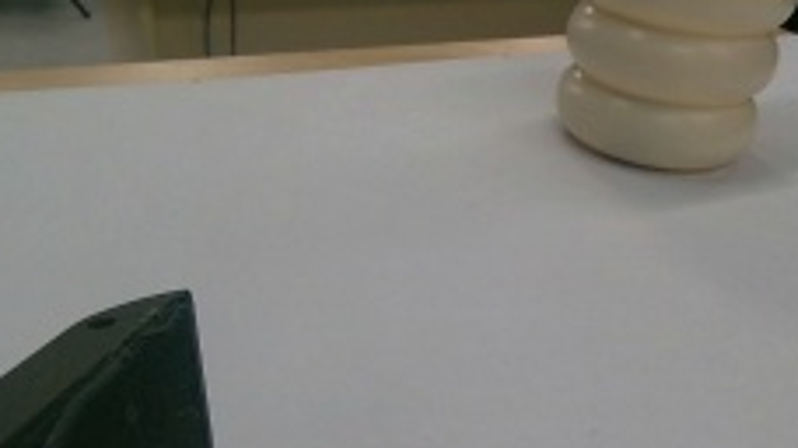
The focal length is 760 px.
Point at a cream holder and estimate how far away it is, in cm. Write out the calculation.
Location: (684, 12)
Opposite edges: (572, 24), (772, 75)
Apparent size = sqrt((772 - 572)**2 + (75 - 24)**2) = 206 px
Real size ~ 9.7 cm
Distance = focal length * real size / apparent size = 760 * 9.7 / 206 = 35.8 cm
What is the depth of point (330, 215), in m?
0.302
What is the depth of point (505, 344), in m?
0.245
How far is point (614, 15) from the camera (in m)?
0.346
